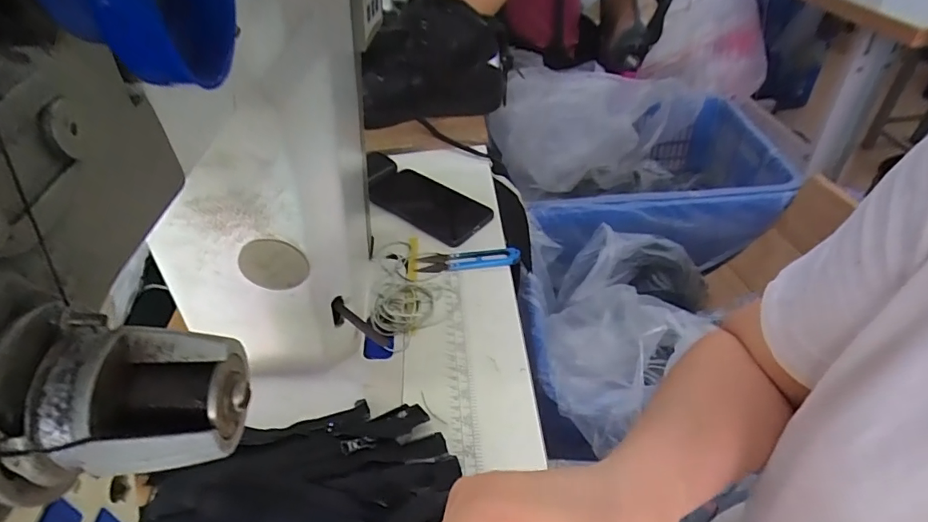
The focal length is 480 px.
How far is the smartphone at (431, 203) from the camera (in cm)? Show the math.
Edge pixels: (380, 180), (476, 232)
Physical size across the view: about 14.1 cm
Size in pixels = sqrt((476 - 380)^2 + (232 - 180)^2) = 109 px
Distance from the camera = focal length * physical size / size in pixels = 480 * 14.1 / 109 = 62.1 cm
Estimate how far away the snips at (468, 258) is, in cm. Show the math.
Edge pixels: (417, 265), (520, 256)
Physical size across the view: about 11.7 cm
Size in pixels = sqrt((520 - 417)^2 + (265 - 256)^2) = 103 px
Distance from the camera = focal length * physical size / size in pixels = 480 * 11.7 / 103 = 54.5 cm
